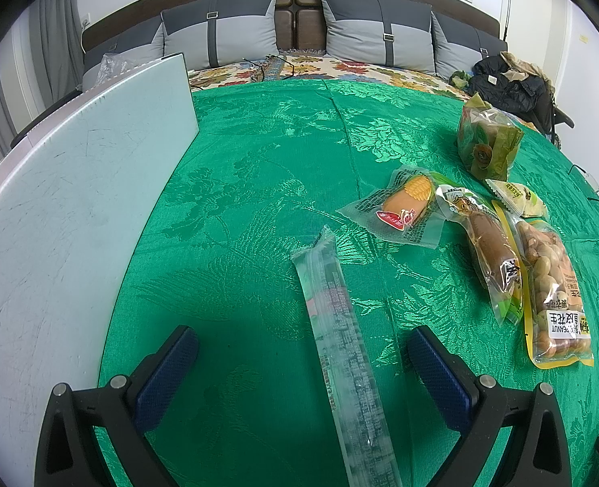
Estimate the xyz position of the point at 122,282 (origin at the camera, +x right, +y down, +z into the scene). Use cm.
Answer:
(-11.3, 2.3, 12.7)

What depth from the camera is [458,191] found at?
15.1cm

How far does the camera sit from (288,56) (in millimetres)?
912

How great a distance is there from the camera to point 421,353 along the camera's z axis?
0.296 feet

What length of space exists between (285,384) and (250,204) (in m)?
0.116

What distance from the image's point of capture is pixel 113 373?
0.299 feet

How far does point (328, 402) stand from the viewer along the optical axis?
0.298ft

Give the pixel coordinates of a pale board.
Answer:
[69,220]

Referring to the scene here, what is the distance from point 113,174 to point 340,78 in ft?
2.425

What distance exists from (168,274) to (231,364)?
0.217 feet

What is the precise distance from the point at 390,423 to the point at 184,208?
18.2 cm

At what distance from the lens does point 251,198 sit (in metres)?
0.169

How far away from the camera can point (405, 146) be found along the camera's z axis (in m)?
0.222

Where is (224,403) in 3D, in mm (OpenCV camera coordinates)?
(-33, 70, 89)

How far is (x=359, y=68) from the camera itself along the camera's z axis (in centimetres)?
76.8

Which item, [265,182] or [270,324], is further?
[265,182]

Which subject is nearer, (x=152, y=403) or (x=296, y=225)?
(x=152, y=403)
